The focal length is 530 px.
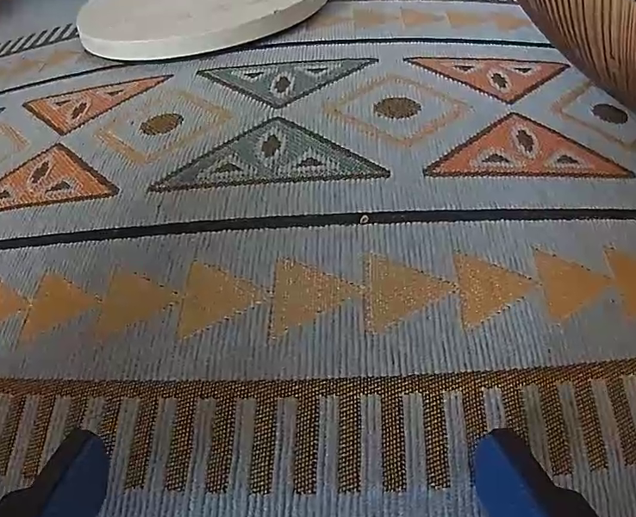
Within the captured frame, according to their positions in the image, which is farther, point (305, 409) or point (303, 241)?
point (303, 241)

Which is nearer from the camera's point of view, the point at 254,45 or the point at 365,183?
the point at 365,183

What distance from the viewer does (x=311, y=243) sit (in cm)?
16.7

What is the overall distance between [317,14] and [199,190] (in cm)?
15.7

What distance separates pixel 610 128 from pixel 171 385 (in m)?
0.203

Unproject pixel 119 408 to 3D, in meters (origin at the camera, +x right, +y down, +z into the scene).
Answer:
(-0.053, 0.040, 0.132)

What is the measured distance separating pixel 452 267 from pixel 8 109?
9.61 inches

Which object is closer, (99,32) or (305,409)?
(305,409)

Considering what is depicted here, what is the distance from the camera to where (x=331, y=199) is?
0.179 metres

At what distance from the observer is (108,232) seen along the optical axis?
177 mm

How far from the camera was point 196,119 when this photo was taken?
219 millimetres

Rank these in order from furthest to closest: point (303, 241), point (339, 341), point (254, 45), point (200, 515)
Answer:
1. point (254, 45)
2. point (303, 241)
3. point (339, 341)
4. point (200, 515)

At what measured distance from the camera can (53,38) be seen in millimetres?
308

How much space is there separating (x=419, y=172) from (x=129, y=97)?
0.473 ft

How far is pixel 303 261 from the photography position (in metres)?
0.162

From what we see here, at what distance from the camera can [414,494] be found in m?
0.113

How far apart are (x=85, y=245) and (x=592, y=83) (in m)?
0.238

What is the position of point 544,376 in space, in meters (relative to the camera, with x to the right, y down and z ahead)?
(0.061, 0.031, 0.131)

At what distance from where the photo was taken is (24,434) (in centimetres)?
12.6

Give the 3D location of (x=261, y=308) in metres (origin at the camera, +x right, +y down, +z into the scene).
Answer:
(-0.016, 0.014, 0.151)

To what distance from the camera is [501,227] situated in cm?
16.7

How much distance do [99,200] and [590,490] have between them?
187mm

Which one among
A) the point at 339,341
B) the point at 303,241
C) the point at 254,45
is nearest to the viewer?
the point at 339,341
